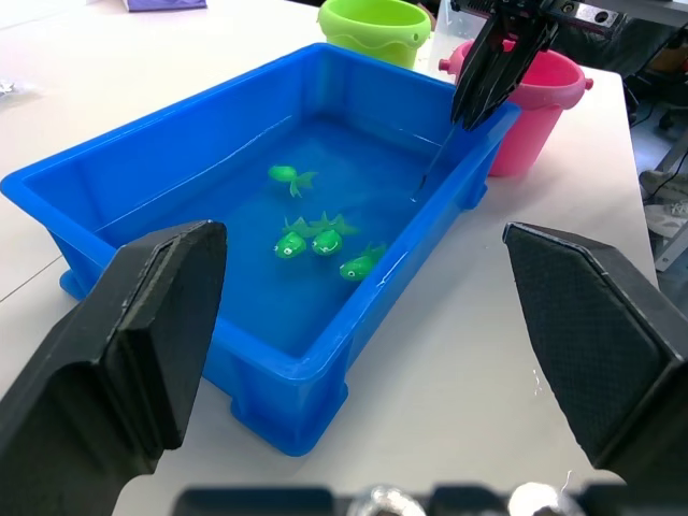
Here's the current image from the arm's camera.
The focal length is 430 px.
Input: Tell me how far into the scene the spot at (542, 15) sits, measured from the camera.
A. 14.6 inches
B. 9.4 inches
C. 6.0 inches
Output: B. 9.4 inches
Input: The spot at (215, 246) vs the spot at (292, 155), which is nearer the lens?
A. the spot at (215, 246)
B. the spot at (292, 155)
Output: A. the spot at (215, 246)
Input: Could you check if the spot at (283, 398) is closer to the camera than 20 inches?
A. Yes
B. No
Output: A. Yes
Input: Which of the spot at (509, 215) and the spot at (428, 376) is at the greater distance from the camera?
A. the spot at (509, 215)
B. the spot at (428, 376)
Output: A. the spot at (509, 215)
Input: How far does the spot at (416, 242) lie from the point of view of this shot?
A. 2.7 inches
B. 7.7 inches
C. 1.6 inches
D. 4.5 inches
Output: B. 7.7 inches
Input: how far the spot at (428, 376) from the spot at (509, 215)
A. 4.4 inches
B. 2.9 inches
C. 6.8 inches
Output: C. 6.8 inches
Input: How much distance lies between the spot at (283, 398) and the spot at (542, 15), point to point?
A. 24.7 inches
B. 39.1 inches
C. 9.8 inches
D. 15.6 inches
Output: C. 9.8 inches
